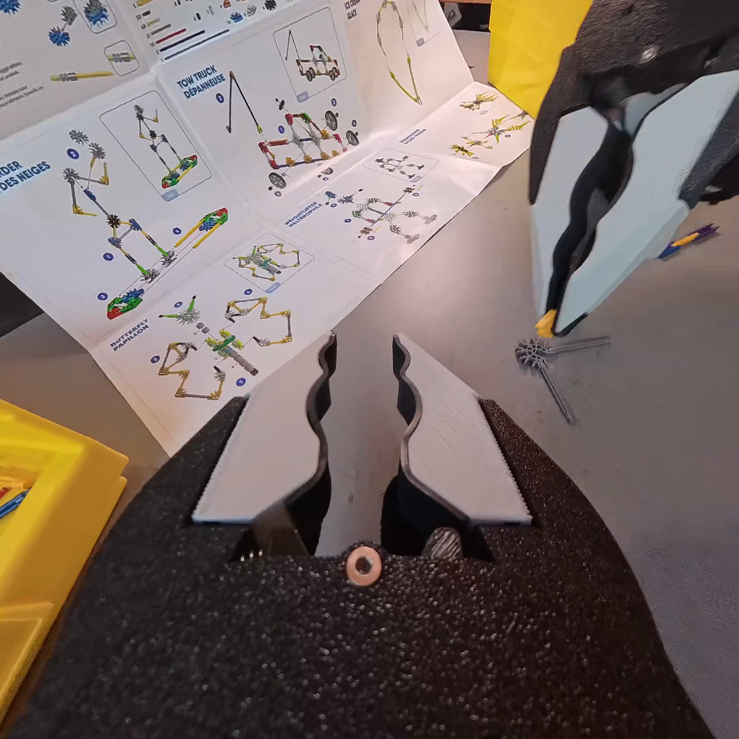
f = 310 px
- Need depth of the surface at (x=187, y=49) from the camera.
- 255 mm
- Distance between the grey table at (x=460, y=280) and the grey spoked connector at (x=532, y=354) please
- 82 mm
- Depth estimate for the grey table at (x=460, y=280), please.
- 240 mm
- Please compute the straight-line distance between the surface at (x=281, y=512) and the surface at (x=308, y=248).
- 263 mm
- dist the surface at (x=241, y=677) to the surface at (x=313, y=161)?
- 410 mm
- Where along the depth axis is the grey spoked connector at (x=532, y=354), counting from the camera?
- 194 mm
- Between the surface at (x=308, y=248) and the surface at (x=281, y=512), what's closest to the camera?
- the surface at (x=281, y=512)
